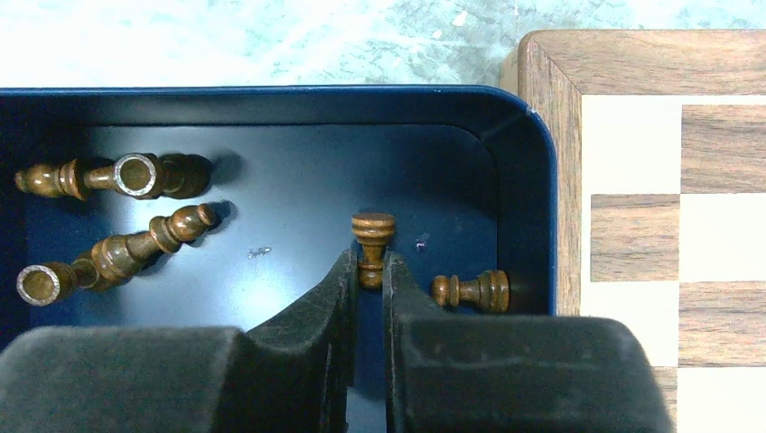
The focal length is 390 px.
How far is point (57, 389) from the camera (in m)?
0.031
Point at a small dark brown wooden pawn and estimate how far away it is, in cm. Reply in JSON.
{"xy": [373, 225], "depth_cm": 14.0}
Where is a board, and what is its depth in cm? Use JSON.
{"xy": [647, 96], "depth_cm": 13.0}
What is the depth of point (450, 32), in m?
0.153
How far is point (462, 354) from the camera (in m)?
0.032
